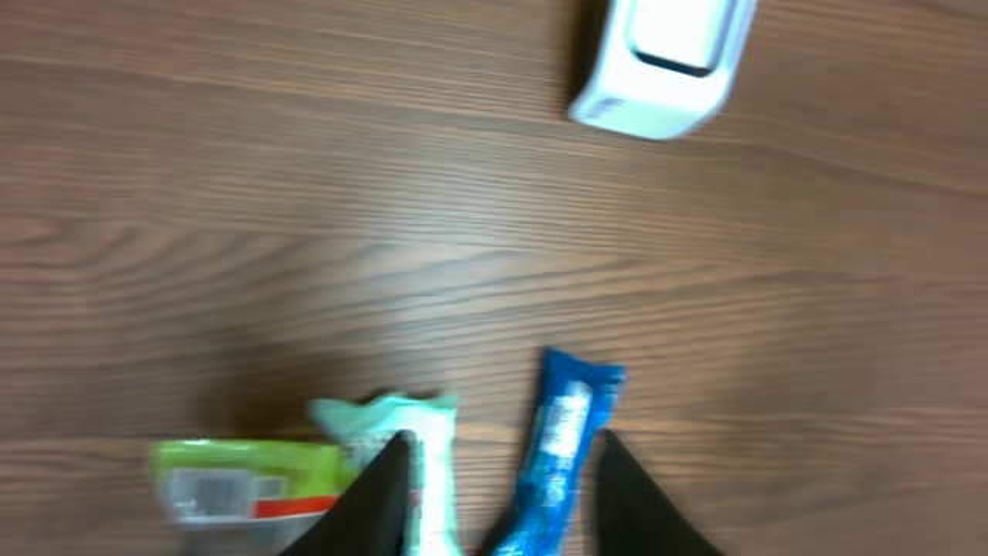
[request] If a text caption were centered exactly between the barcode at pixel 210,491 and the mint-green packet at pixel 362,425, on which side of the caption would the mint-green packet at pixel 362,425 be: right or left?
[reply] right
[request] A hand sweeping in sideways from the left side of the frame would come level with which one first, the mint-green packet at pixel 362,425 or the barcode at pixel 210,491?
[reply] the barcode
[request] If you stood in front of the camera facing into its lens, which hand would be on the side of the green packet at pixel 249,491: left or right?
[reply] right
[request] Scanning this image left to right, as in English, would you reach the green packet at pixel 249,491 after or before the centre?
[reply] before
